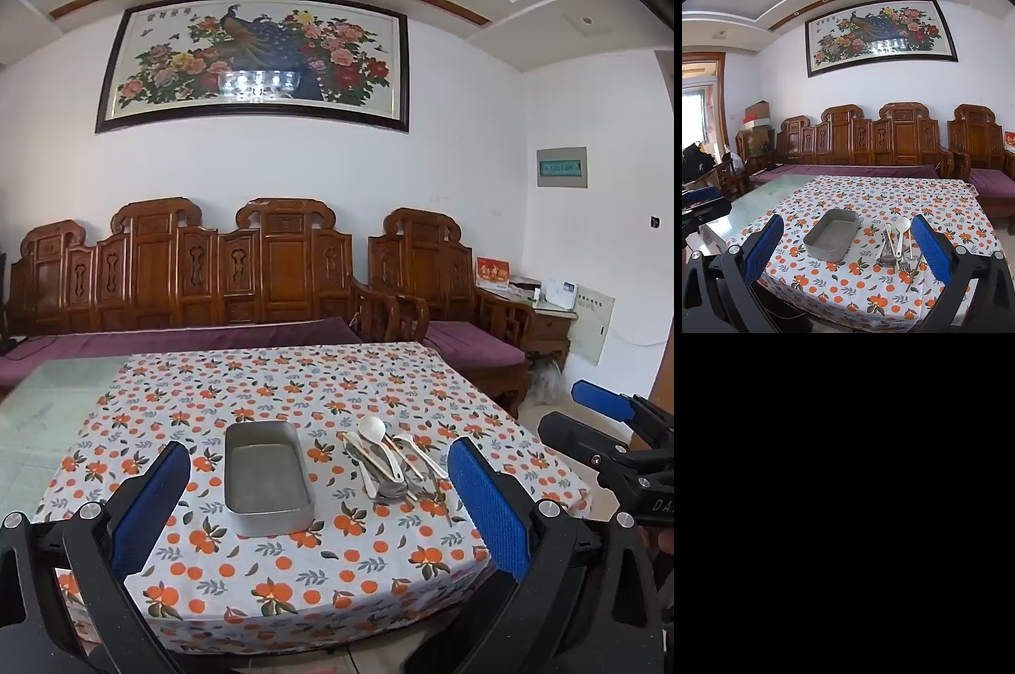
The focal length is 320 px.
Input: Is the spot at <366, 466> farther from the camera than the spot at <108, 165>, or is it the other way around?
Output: spot at <108, 165>
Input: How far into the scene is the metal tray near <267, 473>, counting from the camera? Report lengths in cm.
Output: 49
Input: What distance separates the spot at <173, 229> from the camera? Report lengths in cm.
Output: 143
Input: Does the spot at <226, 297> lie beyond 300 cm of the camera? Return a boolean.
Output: false
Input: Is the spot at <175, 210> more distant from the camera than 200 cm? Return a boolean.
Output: false
